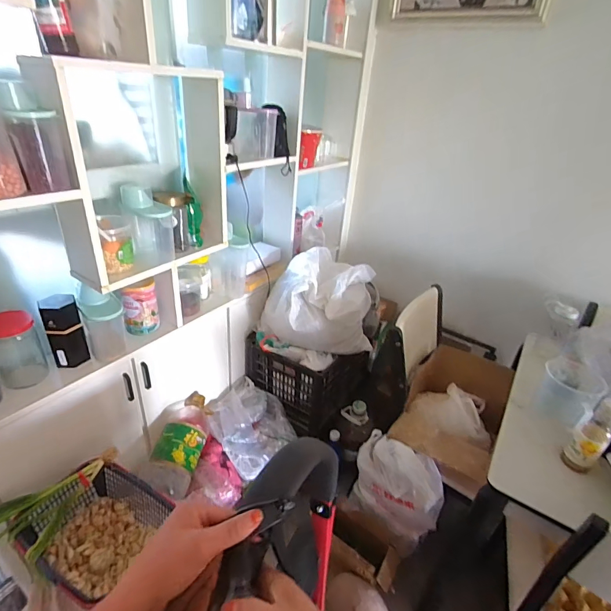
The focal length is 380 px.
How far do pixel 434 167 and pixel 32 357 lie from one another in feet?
5.060

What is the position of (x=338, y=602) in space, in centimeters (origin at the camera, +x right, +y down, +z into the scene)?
(10.0, 91.0, 115.6)

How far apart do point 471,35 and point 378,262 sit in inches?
41.89

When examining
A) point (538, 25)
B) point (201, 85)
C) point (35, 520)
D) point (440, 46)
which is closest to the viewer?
point (35, 520)

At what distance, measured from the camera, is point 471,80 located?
139.3 centimetres

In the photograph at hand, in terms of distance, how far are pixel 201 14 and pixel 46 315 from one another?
0.884 m

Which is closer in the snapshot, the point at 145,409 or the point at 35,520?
the point at 35,520

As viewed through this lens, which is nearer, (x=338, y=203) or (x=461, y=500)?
(x=461, y=500)

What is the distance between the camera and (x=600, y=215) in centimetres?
102.6

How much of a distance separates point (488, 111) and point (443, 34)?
33.0 centimetres

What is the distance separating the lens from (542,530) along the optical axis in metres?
0.876

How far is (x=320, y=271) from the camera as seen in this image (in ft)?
4.634

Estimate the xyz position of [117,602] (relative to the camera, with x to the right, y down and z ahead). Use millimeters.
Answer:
(-149, 235, 299)

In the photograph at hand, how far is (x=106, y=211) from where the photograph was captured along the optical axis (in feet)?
3.336

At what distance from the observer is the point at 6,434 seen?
863mm

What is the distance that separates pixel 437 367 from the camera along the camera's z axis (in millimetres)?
1285

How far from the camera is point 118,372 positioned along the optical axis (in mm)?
1048

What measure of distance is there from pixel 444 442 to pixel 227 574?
0.885m

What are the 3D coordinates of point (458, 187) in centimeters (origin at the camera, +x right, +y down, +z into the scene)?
(59.7, -46.1, 147.4)

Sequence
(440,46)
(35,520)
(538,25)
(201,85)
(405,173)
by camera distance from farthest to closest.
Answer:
(405,173) → (440,46) → (538,25) → (201,85) → (35,520)

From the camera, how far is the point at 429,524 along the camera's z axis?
113.0 centimetres

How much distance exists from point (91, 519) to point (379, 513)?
834mm

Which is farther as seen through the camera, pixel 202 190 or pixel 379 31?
pixel 379 31
